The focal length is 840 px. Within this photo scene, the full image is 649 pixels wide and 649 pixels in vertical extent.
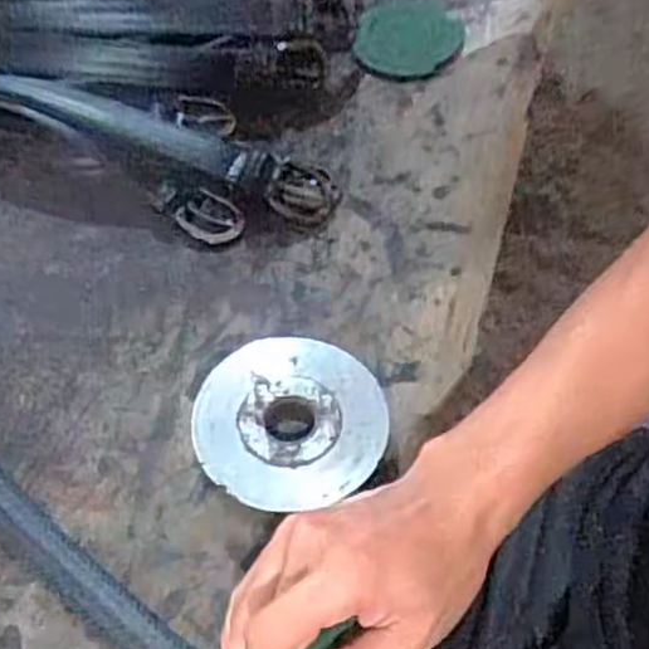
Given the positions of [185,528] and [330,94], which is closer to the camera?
[185,528]

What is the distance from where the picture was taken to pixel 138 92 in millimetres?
533

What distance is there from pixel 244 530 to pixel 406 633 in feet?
0.37

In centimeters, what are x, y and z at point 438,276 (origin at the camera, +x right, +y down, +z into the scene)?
(6.5, -2.6, 49.0)

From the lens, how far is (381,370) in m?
0.45

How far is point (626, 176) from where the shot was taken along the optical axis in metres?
1.58

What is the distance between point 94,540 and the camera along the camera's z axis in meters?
0.40

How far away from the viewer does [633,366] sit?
37.1 cm

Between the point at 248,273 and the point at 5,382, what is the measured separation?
0.487ft

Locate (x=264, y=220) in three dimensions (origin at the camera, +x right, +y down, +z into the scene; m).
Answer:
(-0.036, -0.060, 0.505)

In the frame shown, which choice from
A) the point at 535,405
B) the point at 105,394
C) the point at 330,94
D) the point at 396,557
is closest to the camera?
the point at 396,557

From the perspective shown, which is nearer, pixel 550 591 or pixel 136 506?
pixel 136 506

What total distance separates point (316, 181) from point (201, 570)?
249 mm

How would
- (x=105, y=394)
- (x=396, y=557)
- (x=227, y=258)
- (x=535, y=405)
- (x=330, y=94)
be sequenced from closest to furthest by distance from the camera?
(x=396, y=557)
(x=535, y=405)
(x=105, y=394)
(x=227, y=258)
(x=330, y=94)

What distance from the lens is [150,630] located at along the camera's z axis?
368 millimetres

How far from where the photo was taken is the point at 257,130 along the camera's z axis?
0.56 metres

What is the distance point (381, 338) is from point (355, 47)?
229 millimetres

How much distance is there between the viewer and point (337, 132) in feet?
1.82

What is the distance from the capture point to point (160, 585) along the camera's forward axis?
1.251 feet

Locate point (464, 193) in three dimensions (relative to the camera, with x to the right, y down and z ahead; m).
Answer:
(0.085, -0.078, 0.526)

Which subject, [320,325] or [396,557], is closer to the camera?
[396,557]

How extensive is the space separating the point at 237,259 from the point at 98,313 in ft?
0.28
